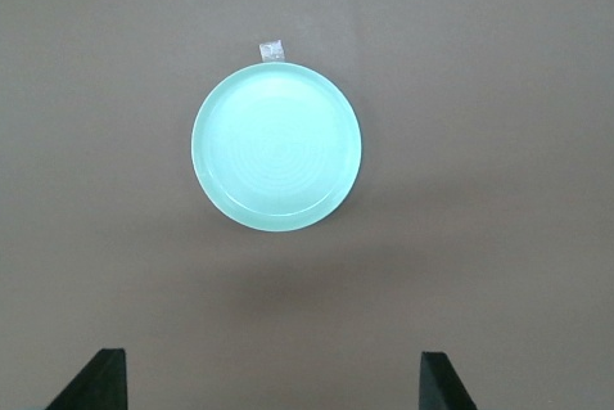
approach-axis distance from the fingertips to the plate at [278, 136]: 0.398 metres.
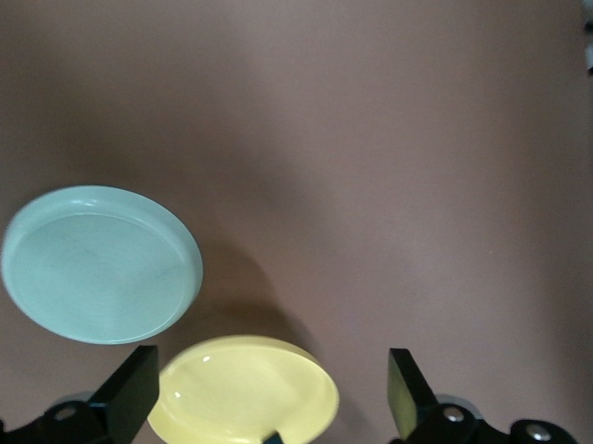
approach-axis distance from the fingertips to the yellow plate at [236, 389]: 0.218 metres.
